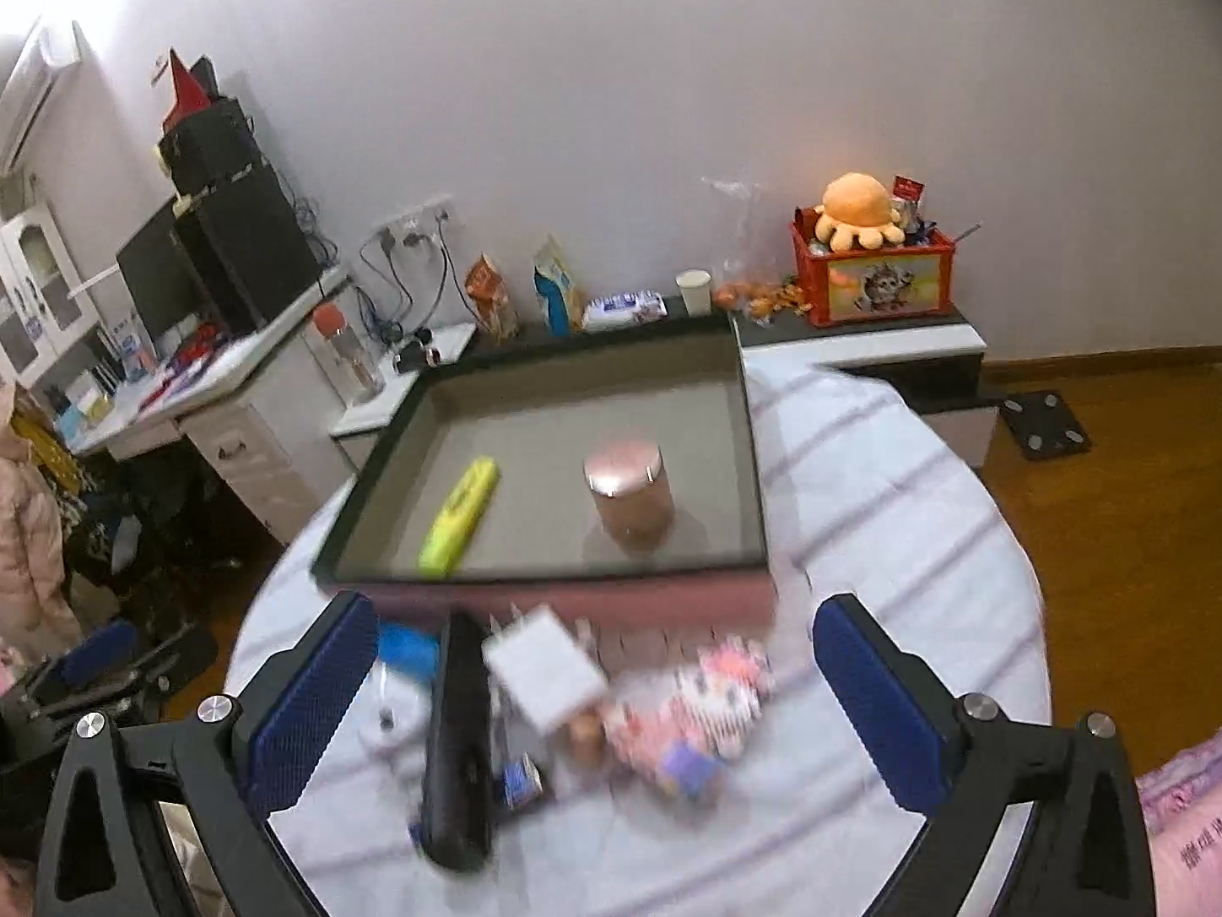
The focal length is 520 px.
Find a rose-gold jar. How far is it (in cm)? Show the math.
Pixel: (628, 479)
Edges: (617, 441), (644, 544)
Size in the image = √((644 - 617)² + (544 - 441)²) = 106 px
Real size ≈ 6.4 cm
Depth = focal length · real size / size in the image = 520 · 6.4 / 106 = 31.4 cm
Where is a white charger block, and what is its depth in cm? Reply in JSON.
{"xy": [534, 659], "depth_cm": 22.3}
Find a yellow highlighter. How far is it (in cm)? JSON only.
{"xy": [468, 498], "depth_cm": 37.2}
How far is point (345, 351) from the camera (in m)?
1.126
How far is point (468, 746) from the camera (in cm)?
21.1
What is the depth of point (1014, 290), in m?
1.018
